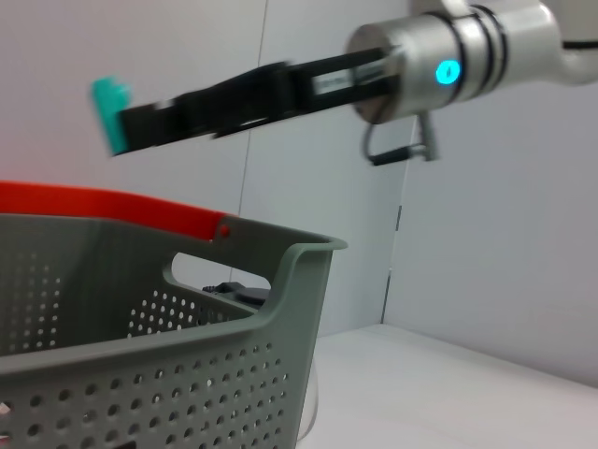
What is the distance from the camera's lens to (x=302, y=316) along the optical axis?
314 mm

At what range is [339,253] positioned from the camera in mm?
852

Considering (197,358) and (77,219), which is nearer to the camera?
(197,358)

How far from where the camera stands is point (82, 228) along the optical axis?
0.463 m

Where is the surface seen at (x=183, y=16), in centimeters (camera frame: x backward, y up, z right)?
(-55.2, 20.4, -10.5)

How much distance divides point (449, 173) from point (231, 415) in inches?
29.08

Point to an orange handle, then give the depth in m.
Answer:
(103, 203), 0.473 m

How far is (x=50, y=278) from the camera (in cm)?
45.1

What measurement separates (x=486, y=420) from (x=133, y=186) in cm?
44.7

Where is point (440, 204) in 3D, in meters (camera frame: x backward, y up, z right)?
(-0.943, 0.039, 0.244)

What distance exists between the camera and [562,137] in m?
0.843

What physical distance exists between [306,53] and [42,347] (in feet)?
1.485

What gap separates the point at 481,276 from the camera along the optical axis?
2.974 ft

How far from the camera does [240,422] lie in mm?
285

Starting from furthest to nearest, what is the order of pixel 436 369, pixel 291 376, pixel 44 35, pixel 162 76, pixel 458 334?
pixel 458 334 → pixel 436 369 → pixel 162 76 → pixel 44 35 → pixel 291 376

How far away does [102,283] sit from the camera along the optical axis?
1.543 ft

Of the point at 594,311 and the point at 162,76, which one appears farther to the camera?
the point at 594,311

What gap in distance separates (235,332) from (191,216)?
0.203m
